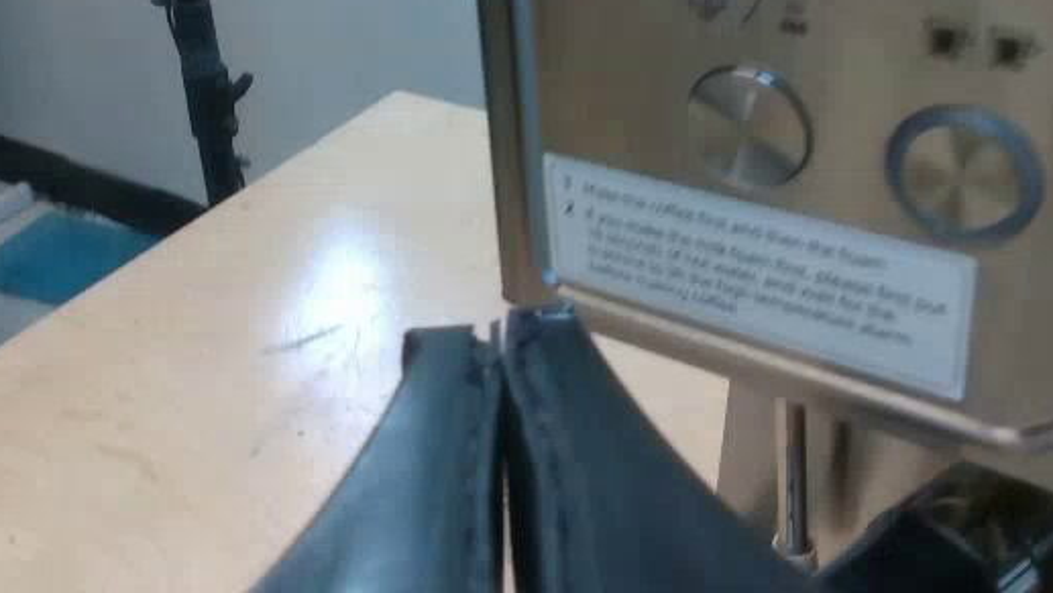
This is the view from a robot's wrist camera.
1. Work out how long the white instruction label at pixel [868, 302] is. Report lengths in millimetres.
Around 68 millimetres long.
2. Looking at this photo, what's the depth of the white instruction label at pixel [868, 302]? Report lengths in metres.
About 0.181 metres.
